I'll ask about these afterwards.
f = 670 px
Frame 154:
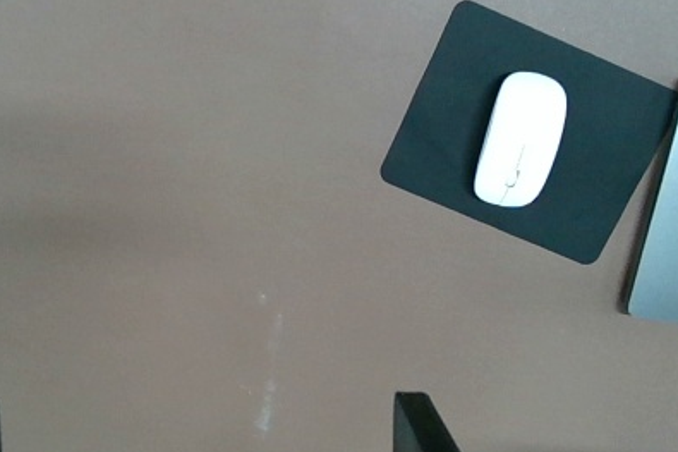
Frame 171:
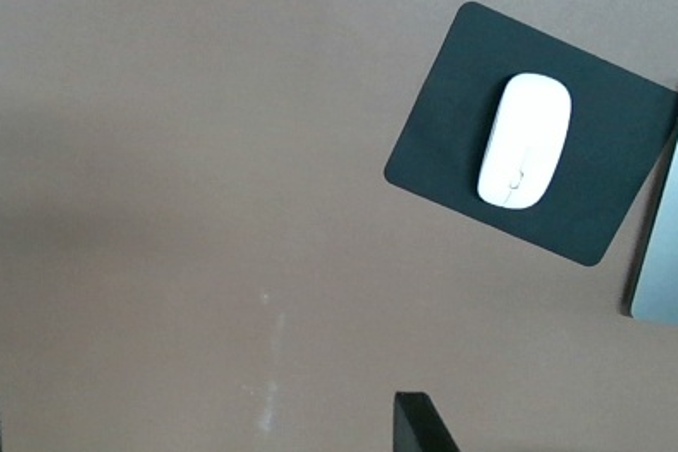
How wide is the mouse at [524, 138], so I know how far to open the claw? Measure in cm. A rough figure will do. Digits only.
6

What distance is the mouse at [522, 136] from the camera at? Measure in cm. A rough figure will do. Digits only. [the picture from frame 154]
53

